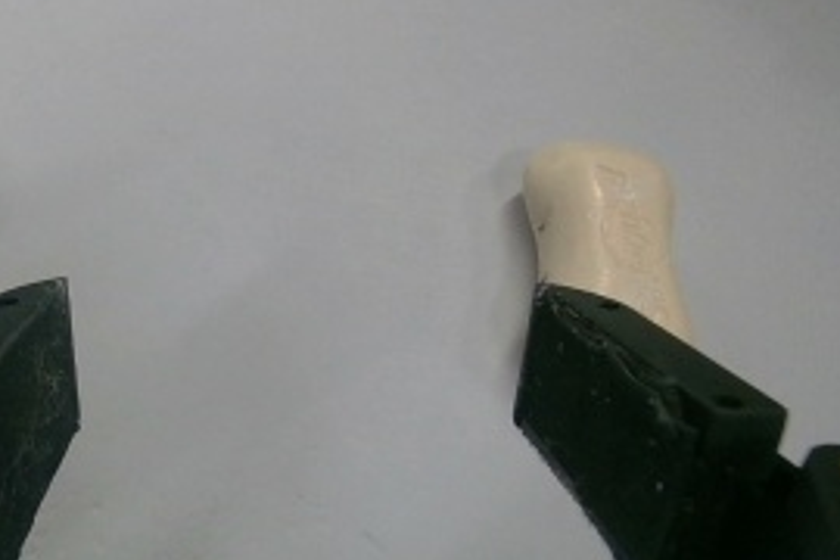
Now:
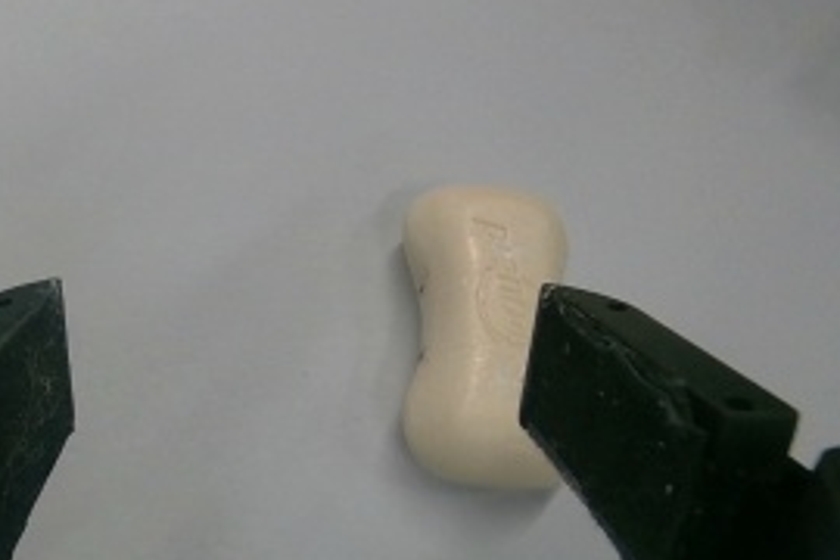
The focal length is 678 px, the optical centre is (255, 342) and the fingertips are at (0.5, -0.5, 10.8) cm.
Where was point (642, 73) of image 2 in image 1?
[729, 82]
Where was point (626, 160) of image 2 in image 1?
[716, 151]
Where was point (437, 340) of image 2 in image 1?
[558, 267]
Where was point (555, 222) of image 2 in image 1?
[665, 177]
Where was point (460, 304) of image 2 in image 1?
[585, 234]
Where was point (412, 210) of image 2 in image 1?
[533, 160]
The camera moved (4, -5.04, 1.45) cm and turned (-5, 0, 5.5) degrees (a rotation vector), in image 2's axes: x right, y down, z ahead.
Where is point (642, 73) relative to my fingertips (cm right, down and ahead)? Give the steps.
Same point in image 1: (729, 82)
Lens distortion: small
With the camera's turn undone = (729, 82) rotated by (5, 0, -5.5) degrees = (718, -35)
Parallax in y = -35 - 73 = -108 px
Pixels from centre = -35 - 342 = -377 px
Depth = (focal length * move down - pixels from centre * move ahead) / parallax = (678 * (-5.04) - (-377) * 1.45) / (-108) = (-3417.12 - (-546.65)) / (-108) = -2870.47 / (-108) = 26.6 cm
Right of the camera ≈ 15.4 cm
Down from the camera ≈ -10.7 cm
From the fingertips = (right, down, depth) - fingertips = (15.4, -10.7, 26.6) - (0.5, -0.5, 10.8) = (14.9, -10.2, 15.8) cm
Between the fingers? no
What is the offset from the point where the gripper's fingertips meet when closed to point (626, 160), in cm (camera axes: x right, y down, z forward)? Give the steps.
Same point in image 1: (716, 151)
Lens distortion: small
With the camera's turn undone = (716, 151) rotated by (5, 0, -5.5) degrees = (707, 40)
Parallax in y = 40 - 160 = -120 px
Pixels from centre = 40 - 342 = -302 px
Depth = (focal length * move down - pixels from centre * move ahead) / parallax = (678 * (-5.04) - (-302) * 1.45) / (-120) = (-3417.12 - (-437.9)) / (-120) = -2979.22 / (-120) = 24.8 cm
Right of the camera ≈ 13.7 cm
Down from the camera ≈ -6.8 cm
From the fingertips = (right, down, depth) - fingertips = (13.7, -6.8, 24.8) - (0.5, -0.5, 10.8) = (13.2, -6.3, 14.0) cm
Between the fingers? no
